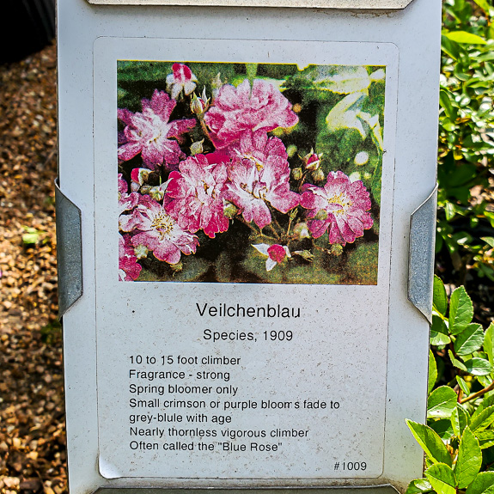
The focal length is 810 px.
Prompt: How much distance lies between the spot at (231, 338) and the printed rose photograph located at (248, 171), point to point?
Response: 7.8 cm

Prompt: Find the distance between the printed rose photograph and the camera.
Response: 37.2 cm

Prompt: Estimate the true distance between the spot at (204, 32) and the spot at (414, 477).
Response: 22.6 cm

